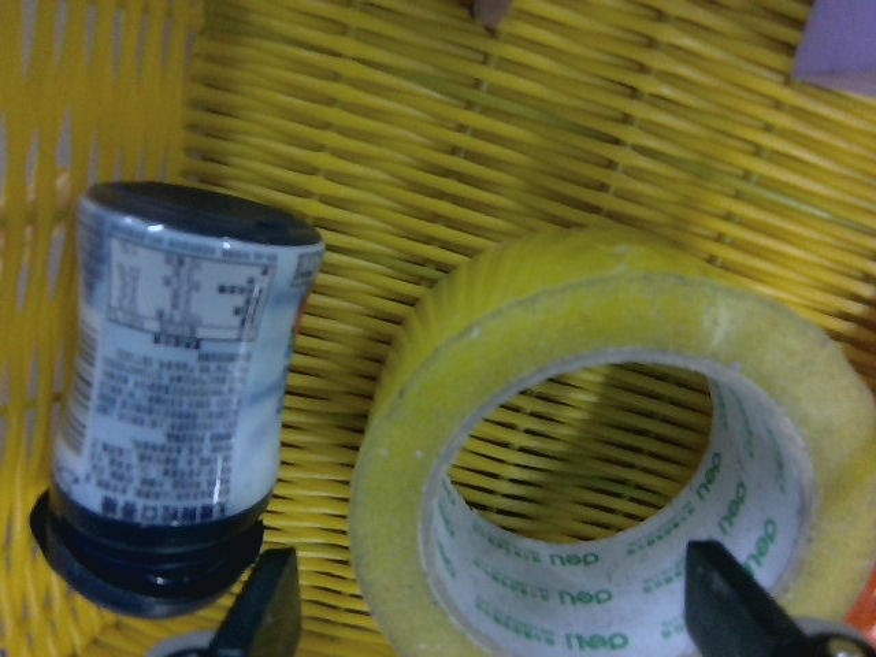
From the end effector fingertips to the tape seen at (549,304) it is 8 cm.
